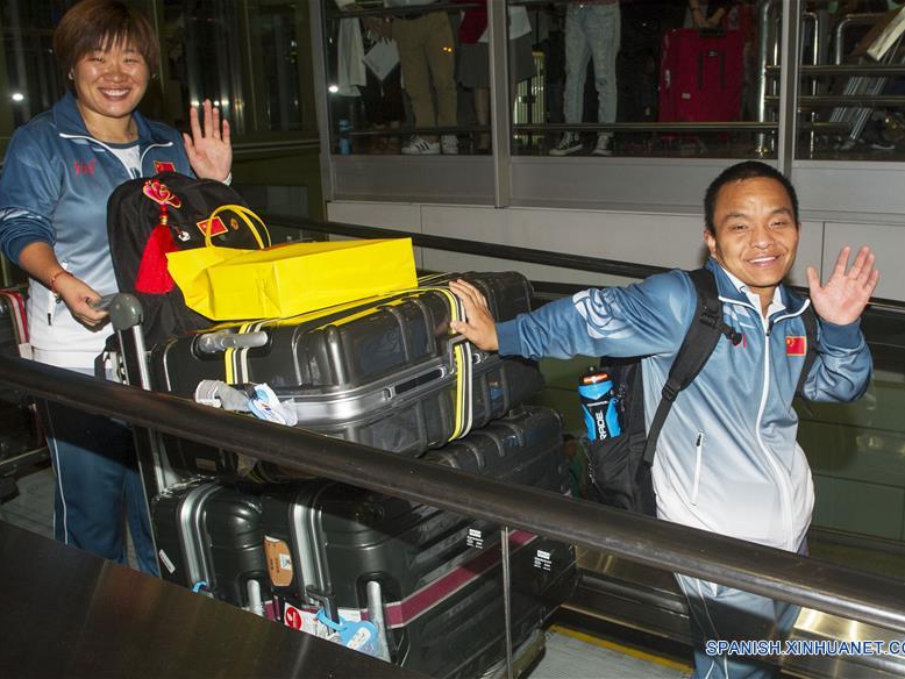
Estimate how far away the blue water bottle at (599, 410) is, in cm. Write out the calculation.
Edge pixels: (593, 368), (607, 441)
Actual size ≈ 18.5 cm
Size in pixels = sqrt((607 - 593)^2 + (441 - 368)^2) = 74 px
Focal length ≈ 1020 px
Distance = focal length * actual size / size in pixels = 1020 * 18.5 / 74 = 255.0 cm
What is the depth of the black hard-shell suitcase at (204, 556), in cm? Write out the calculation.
Edge pixels: (213, 482), (213, 597)
Actual size ≈ 29.0 cm
Size in pixels = 597 - 482 = 115 px
Distance = focal length * actual size / size in pixels = 1020 * 29.0 / 115 = 257.2 cm
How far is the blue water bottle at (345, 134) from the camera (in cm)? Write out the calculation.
Edge pixels: (345, 119), (345, 155)
Actual size ≈ 29.5 cm
Size in pixels = 155 - 119 = 36 px
Distance = focal length * actual size / size in pixels = 1020 * 29.5 / 36 = 835.8 cm
